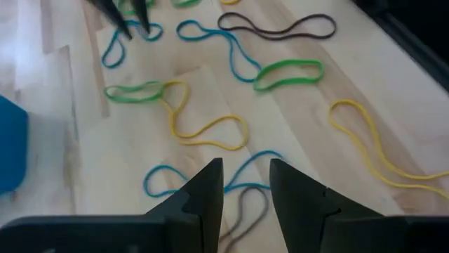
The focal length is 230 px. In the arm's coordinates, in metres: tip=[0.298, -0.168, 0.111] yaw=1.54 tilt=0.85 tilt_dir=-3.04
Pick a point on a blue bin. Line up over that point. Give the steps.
Blue bin: at (15, 116)
Where the gripper would land: (255, 205)
Error right in the picture ≈ -0.282 m
Error up in the picture ≈ 0.107 m
Picture right, in the arm's axes = (cos(yaw), sin(yaw)) = (cos(1.54), sin(1.54)) = (0.031, 1.000)
Picture up, in the arm's axes = (-sin(yaw), cos(yaw)) = (-1.000, 0.031)
Move = error right × picture right + error up × picture up = -0.282 × (0.031, 1.000) + 0.107 × (-1.000, 0.031) = (-0.116, -0.279) m
New position = tip + move = (0.298, -0.168) + (-0.116, -0.279) = (0.182, -0.447) m
Distance to move = √((-0.116)² + (-0.279)²) = 0.302 m
Already lined up (within 0.02 m)? 0.302 ≥ 0.02, so no
